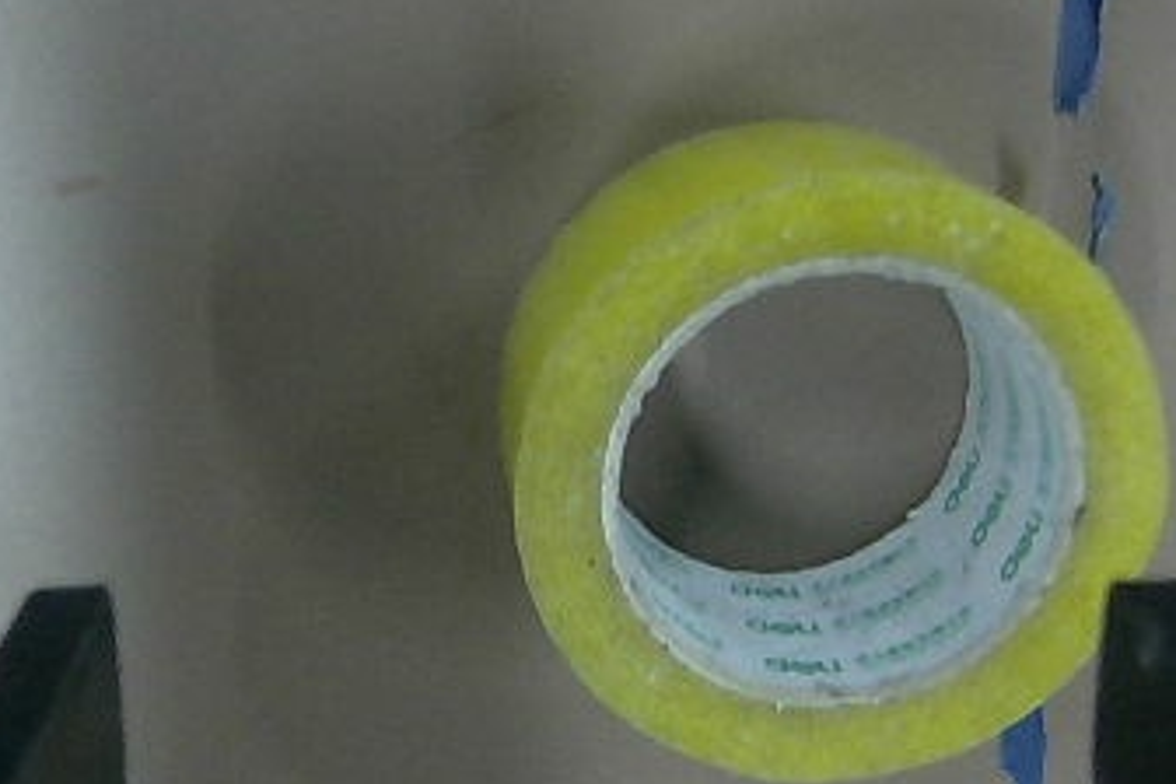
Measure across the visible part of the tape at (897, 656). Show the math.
Actual size: about 11.1 cm
Edges: (652, 732), (978, 189)
Size in pixels = sqrt((978 - 652)^2 + (732 - 189)^2) = 633 px
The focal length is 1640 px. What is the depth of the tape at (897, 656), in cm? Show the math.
Distance from the camera = focal length * actual size / size in pixels = 1640 * 11.1 / 633 = 28.8 cm
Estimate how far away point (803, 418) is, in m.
0.33
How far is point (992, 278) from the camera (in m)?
0.27
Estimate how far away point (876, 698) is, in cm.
29.3
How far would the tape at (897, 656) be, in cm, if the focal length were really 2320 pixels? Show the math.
Distance from the camera = focal length * actual size / size in pixels = 2320 * 11.1 / 633 = 40.7 cm
